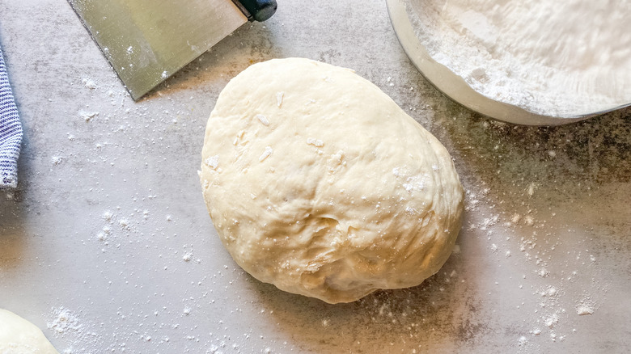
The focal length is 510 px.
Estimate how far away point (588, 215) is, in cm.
45.1
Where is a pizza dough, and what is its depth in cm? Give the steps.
Pixel: (326, 182)
Edge pixels: (214, 109), (445, 259)
Apparent span = sqrt((445 - 214)**2 + (259 - 109)**2) = 275 px
Real span ~ 20.5 cm
Distance from the camera = focal length * real span / apparent span = 510 * 20.5 / 275 = 38.0 cm
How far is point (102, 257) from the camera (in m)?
0.456
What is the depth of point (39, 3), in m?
0.462
